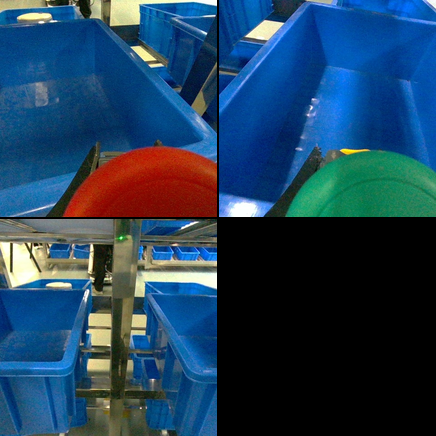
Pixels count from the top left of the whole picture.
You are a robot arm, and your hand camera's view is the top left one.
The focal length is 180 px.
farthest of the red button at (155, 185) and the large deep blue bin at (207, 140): the large deep blue bin
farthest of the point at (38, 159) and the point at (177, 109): the point at (38, 159)
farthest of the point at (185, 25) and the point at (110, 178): the point at (185, 25)
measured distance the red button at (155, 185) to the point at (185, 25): 513 mm
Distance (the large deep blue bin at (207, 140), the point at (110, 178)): 135 mm
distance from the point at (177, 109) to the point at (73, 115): 298 mm
